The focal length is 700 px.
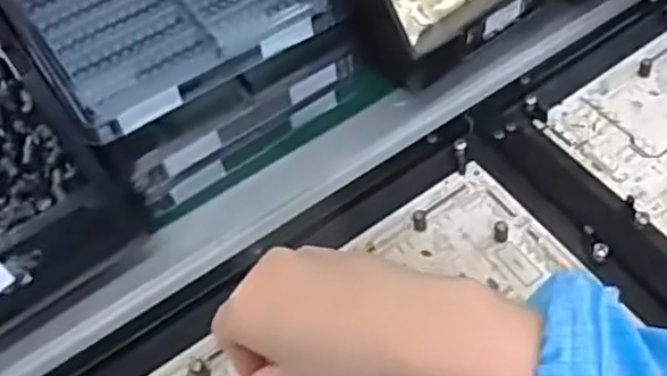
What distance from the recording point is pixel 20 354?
0.412m

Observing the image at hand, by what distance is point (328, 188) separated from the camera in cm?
45.6

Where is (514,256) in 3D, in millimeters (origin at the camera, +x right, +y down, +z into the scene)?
(107, 39, 404)

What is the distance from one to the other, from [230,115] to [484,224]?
0.171 meters

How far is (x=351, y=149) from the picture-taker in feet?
1.531

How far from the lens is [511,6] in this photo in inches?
17.15

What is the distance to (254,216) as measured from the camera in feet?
1.480

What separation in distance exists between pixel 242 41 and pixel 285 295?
0.569 ft

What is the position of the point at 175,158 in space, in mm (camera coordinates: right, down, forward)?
(-92, -20, 430)

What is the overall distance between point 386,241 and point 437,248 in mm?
31

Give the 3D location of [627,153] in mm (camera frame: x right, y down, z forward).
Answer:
(189, -22, 426)

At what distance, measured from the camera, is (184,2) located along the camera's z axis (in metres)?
0.441

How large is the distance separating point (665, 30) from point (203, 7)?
328 mm

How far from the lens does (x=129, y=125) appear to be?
39.9 cm

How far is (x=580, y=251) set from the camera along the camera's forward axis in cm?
39.2

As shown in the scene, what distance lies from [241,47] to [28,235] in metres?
0.152

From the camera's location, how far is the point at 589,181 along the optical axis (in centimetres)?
41.9

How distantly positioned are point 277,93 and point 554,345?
251 millimetres
